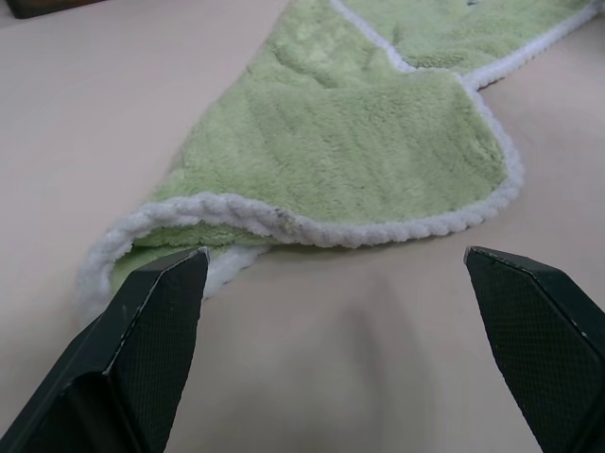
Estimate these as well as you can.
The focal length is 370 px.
Question: Does this frame include the towel? Reply YES or NO.
Answer: YES.

Question: please estimate depth for the surface at [544, 47]
Measure in cm. No need to be exact.
Answer: 26 cm.

Question: Depth of the surface at [329, 48] from the viewer, in cm? No need to be exact.
Answer: 27 cm.

